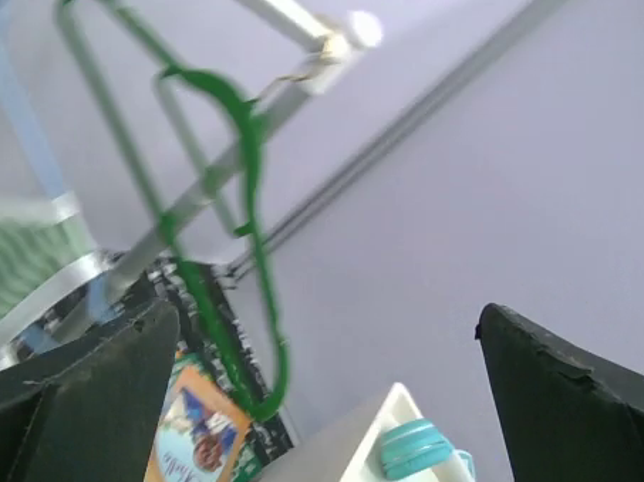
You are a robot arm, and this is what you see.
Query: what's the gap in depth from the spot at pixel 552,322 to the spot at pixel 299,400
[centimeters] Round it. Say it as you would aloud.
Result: twenty centimetres
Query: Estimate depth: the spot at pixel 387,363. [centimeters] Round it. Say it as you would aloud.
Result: ninety-nine centimetres
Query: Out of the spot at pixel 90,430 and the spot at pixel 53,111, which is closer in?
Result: the spot at pixel 90,430
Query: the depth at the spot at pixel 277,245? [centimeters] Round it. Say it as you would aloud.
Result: one hundred fourteen centimetres
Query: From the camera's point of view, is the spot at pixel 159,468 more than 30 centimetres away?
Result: yes
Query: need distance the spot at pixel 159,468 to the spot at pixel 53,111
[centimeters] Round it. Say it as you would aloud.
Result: forty-four centimetres
